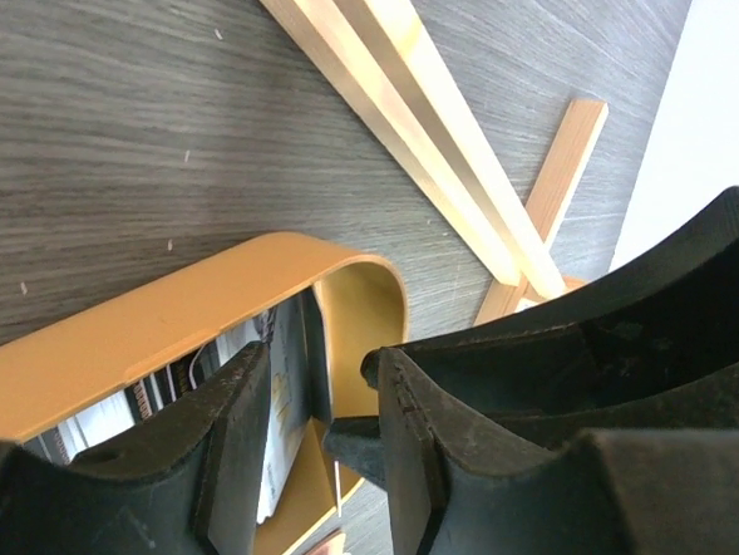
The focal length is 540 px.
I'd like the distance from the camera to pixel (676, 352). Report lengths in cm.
approximately 14.4 cm
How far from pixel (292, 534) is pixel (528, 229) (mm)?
approximately 176 mm
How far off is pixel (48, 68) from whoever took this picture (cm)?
approximately 12.1 cm
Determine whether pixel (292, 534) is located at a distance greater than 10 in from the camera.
no
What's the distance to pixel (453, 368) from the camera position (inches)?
approximately 6.7 in
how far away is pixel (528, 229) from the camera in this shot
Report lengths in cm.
approximately 27.1 cm
